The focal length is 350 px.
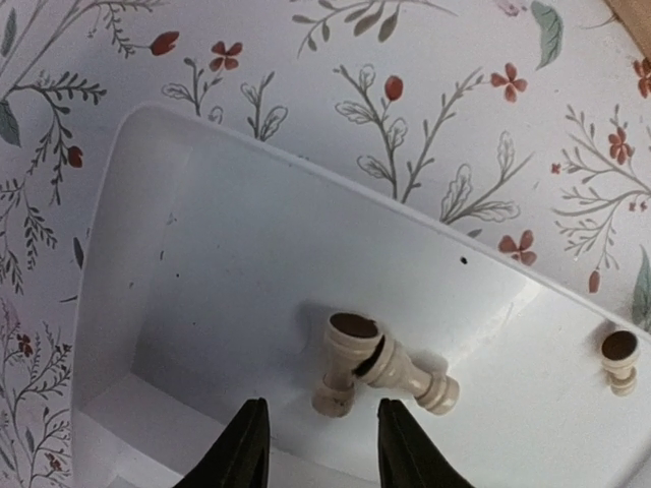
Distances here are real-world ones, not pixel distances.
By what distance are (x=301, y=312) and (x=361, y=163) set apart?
1.95 inches

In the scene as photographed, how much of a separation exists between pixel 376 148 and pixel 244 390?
93 mm

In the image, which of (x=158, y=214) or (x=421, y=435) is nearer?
(x=421, y=435)

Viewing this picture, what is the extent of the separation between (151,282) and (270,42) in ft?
0.30

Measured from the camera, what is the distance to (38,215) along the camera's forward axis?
118 mm

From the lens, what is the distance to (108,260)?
8.6 centimetres

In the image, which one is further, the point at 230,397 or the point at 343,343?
the point at 230,397

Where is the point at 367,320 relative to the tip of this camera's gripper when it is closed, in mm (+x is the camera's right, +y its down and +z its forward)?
(13, -27, 9)

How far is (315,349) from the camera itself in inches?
4.27

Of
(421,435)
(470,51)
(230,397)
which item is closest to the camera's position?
(421,435)

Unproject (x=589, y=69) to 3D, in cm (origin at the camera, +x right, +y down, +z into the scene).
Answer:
(9.4, -6.0, 8.7)

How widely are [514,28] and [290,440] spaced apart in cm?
16.7

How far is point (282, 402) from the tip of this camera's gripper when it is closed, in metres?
0.03

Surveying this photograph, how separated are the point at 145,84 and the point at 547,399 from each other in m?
0.19

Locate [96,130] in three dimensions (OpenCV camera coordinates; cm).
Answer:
(-8.7, -4.2, 10.9)

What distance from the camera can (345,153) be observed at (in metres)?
0.10

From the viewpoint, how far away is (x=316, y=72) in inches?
3.89

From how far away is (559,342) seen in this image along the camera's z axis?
99 mm

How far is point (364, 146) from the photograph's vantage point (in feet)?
0.33

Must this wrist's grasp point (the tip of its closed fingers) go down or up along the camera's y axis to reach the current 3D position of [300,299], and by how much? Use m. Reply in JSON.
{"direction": "up", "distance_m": 0.033}

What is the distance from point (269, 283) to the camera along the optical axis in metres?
0.11

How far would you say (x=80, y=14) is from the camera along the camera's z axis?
0.339 ft

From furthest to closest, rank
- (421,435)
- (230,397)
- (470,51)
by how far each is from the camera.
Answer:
1. (230,397)
2. (470,51)
3. (421,435)

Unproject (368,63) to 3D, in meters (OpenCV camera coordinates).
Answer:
(0.014, -0.054, 0.097)

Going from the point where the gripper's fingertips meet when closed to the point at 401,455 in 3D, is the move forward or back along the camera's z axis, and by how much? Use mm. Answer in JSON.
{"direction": "back", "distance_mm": 24}

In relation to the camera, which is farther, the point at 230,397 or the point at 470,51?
the point at 230,397

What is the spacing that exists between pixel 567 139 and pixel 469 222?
4.6 centimetres
